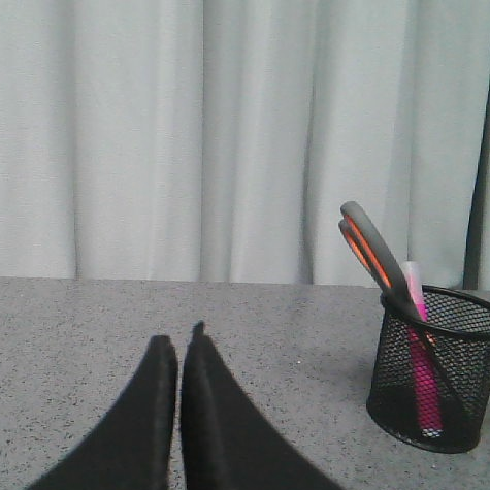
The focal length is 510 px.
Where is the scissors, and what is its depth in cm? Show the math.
Position in the image: (359, 231)
Edge pixels: (342, 206), (418, 319)
Span in the image = sqrt((418 - 342)^2 + (319 - 206)^2) = 136 px
True span ≈ 9.6 cm
Depth = focal length * true span / span in the image = 510 * 9.6 / 136 = 36.0 cm
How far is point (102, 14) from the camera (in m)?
0.581
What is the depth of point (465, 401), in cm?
35.5
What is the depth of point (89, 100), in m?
0.611
